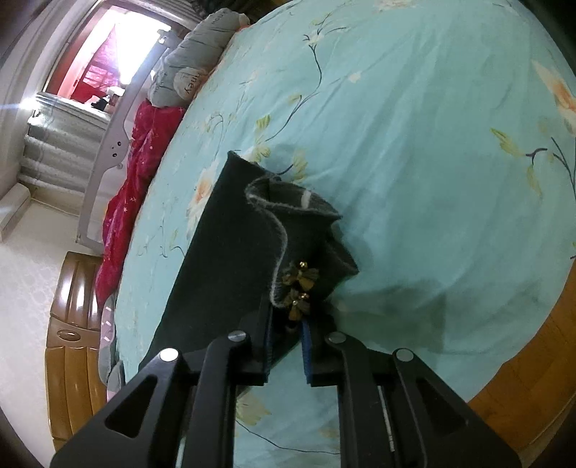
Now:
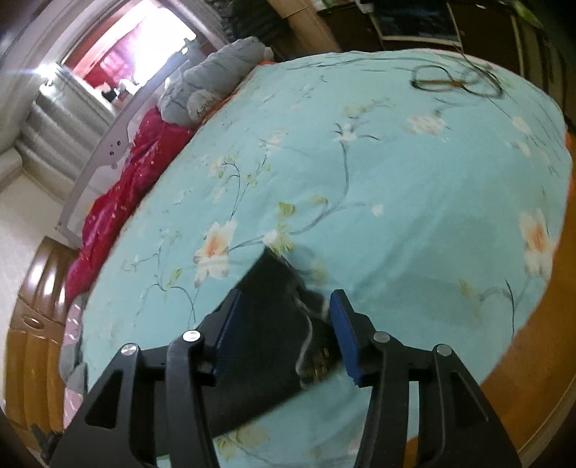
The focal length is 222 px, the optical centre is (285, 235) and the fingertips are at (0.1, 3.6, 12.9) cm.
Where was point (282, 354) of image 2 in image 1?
[262, 282]
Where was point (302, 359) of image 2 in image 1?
[276, 280]
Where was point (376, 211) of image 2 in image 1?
[353, 78]
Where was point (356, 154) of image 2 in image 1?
[325, 47]
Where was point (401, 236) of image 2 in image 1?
[391, 90]
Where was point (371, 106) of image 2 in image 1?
[336, 10]
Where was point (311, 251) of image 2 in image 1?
[288, 146]
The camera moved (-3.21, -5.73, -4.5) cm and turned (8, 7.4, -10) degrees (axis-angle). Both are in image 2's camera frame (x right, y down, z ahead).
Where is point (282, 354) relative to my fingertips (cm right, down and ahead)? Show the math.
In image 1: (262, 282)
Lens distortion: large, but it mostly cancels out here
Corrected for the turn = (262, 282) rotated by (-8, -7.4, 10) degrees = (220, 309)
Disparity in x = 220 - 282 = -62 px
Pixels from centre = 220 - 285 = -65 px
Depth = (focal length * move right - pixels from centre * move ahead) / disparity = (222 * (-3.21) - (-65) * (-4.5)) / (-62) = (-712.62 - 292.5) / (-62) = -1005.12 / (-62) = 16.2 cm
Right of the camera ~ -0.3 cm
Down from the camera ~ 9.8 cm
From the fingertips = (right, down, depth) - fingertips = (-0.3, 9.8, 16.2) - (0.1, 3.6, 12.9) = (-0.4, 6.2, 3.3) cm
Between the fingers? no
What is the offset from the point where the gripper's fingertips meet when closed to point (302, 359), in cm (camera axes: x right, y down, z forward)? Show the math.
In image 1: (276, 280)
Lens distortion: large, but it mostly cancels out here
Corrected for the turn = (276, 280) rotated by (-8, -7.4, 10) degrees = (235, 309)
Disparity in x = 235 - 302 = -67 px
Pixels from centre = 235 - 285 = -50 px
Depth = (focal length * move right - pixels from centre * move ahead) / disparity = (222 * (-3.21) - (-50) * (-4.5)) / (-67) = (-712.62 - 225) / (-67) = -937.62 / (-67) = 14.0 cm
Right of the camera ~ 1.2 cm
Down from the camera ~ 8.8 cm
From the fingertips = (right, down, depth) - fingertips = (1.2, 8.8, 14.0) - (0.1, 3.6, 12.9) = (1.1, 5.2, 1.1) cm
Between the fingers? no
